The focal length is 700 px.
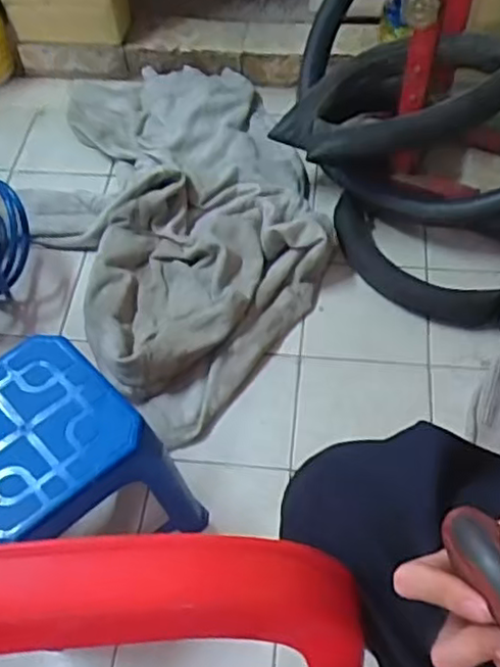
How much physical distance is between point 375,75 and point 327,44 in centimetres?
11.9

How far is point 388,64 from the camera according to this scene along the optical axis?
1.27 m

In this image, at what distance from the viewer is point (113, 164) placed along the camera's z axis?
1434mm

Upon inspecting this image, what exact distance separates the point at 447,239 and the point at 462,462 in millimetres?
883

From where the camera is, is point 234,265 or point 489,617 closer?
point 489,617

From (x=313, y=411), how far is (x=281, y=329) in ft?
0.59

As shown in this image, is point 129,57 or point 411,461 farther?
point 129,57

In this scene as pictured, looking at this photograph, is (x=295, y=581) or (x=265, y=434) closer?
(x=295, y=581)

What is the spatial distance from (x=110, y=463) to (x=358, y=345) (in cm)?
52.3

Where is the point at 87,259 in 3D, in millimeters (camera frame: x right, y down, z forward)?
(-294, -131, 1266)

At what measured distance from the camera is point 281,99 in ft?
5.08

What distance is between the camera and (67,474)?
73.6 centimetres

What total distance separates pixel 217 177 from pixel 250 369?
1.435 feet

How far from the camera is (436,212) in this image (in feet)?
4.02

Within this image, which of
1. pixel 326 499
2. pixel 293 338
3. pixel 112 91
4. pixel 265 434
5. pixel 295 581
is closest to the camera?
pixel 295 581

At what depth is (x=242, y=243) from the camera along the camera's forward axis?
1.21m

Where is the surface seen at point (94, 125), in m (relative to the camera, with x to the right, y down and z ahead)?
(-0.328, -0.435, 1.498)

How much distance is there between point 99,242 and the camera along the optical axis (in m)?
1.27

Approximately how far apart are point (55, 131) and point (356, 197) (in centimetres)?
69.4

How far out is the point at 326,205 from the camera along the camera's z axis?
1297mm

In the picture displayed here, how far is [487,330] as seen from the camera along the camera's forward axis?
1152mm

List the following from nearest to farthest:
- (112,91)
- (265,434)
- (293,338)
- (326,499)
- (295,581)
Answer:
(295,581) → (326,499) → (265,434) → (293,338) → (112,91)

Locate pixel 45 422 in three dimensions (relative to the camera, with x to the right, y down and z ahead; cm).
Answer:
(-23.1, 10.0, 77.6)
